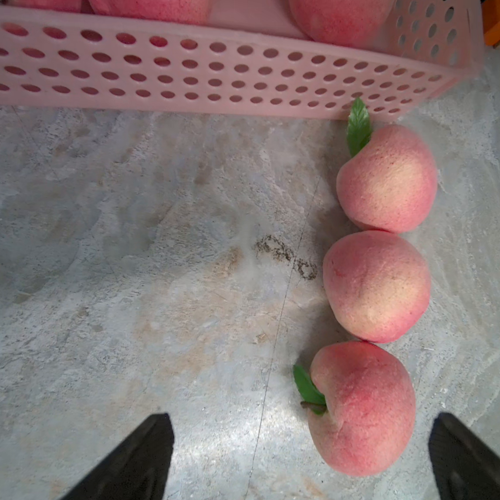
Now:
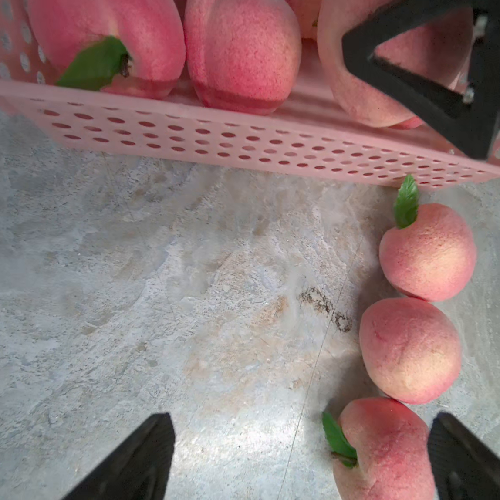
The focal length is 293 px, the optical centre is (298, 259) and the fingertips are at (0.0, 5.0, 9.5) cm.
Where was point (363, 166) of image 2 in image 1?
[305, 92]
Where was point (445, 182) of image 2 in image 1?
[400, 104]
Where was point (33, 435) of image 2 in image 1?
out of view
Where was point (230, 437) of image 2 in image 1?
[193, 399]
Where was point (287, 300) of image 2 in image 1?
[241, 251]
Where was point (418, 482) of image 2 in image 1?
[389, 418]
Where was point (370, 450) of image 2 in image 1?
[335, 391]
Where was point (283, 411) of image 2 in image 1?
[249, 367]
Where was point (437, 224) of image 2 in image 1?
[388, 141]
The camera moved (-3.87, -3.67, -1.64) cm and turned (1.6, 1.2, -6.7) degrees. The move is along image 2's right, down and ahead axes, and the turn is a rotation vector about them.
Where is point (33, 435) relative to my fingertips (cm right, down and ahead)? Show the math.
In image 1: out of view, so can't triangulate
Estimated depth ≈ 18.2 cm
Right of the camera ≈ -16.5 cm
Down from the camera ≈ 10.2 cm
Offset = (right, down, depth) - fingertips = (-16.5, 10.2, 18.2) - (0.0, 5.0, 9.5) = (-16.5, 5.2, 8.7) cm
Between the fingers? no
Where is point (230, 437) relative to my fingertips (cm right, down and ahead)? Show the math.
In image 1: (193, 399)
Lens distortion: small
With the camera's turn undone = (193, 399) rotated by (-1.6, -1.2, 6.7) degrees = (168, 396)
Parallax in x = 168 - 230 = -62 px
Pixels from centre = 168 - 298 = -130 px
Depth = (focal length * move right - pixels from centre * move ahead) / parallax = (293 * (-3.87) - (-130) * (-1.64)) / (-62) = (-1133.91 - 213.2) / (-62) = -1347.11 / (-62) = 21.7 cm
Right of the camera ≈ -5.0 cm
Down from the camera ≈ 12.4 cm
Offset = (right, down, depth) - fingertips = (-5.0, 12.4, 21.7) - (0.0, 5.0, 9.5) = (-5.0, 7.4, 12.2) cm
Between the fingers? no
